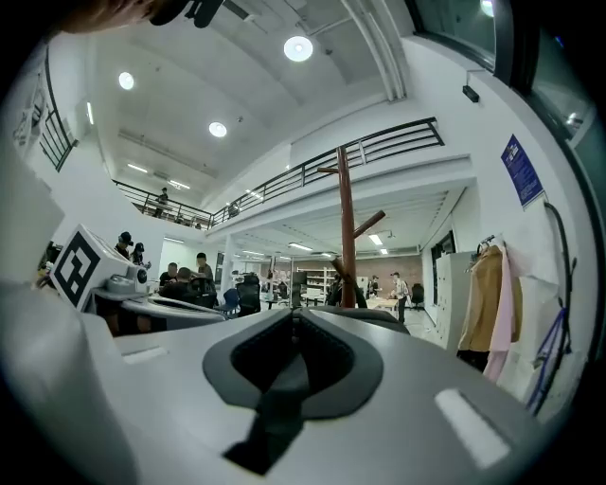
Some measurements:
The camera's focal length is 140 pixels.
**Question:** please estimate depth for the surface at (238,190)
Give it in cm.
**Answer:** Depth: 496.7 centimetres.

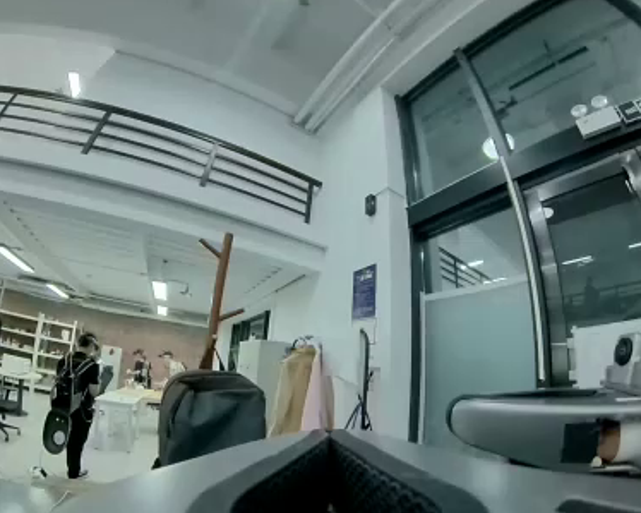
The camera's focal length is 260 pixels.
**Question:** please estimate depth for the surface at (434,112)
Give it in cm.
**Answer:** Depth: 269.2 centimetres.

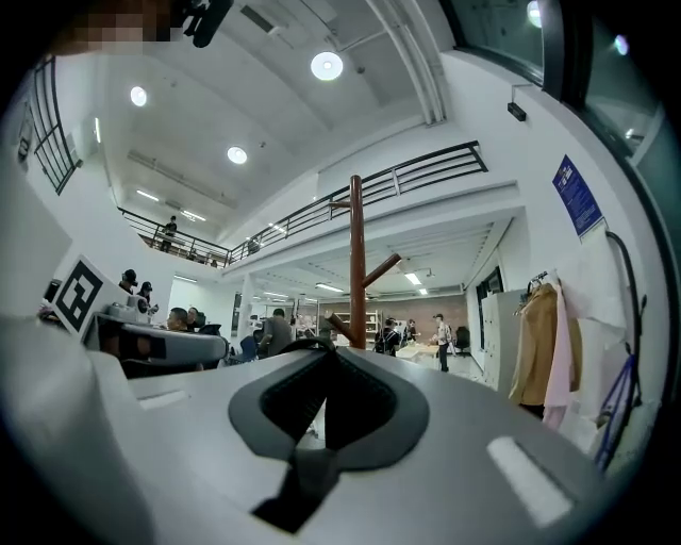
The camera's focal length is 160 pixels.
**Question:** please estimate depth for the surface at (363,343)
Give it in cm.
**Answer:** Depth: 29.0 centimetres.

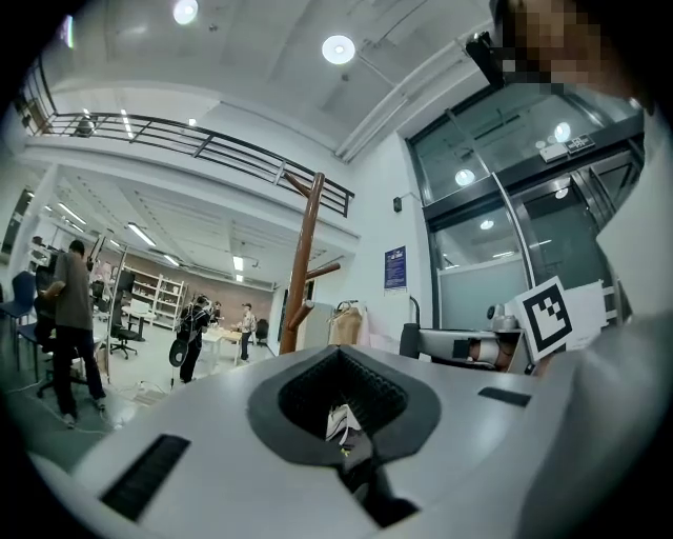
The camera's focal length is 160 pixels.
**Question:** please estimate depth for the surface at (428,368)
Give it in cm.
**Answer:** Depth: 6.8 centimetres.

